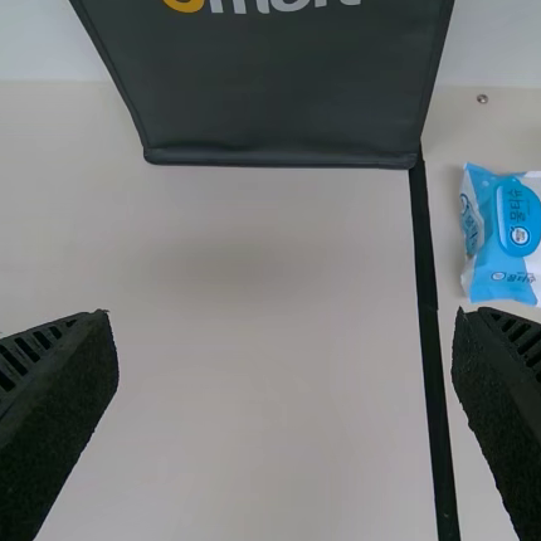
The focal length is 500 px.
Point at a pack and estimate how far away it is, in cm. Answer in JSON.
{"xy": [512, 257], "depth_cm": 43.4}
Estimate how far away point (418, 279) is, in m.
0.480
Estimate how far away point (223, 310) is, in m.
0.463
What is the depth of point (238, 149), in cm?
52.2
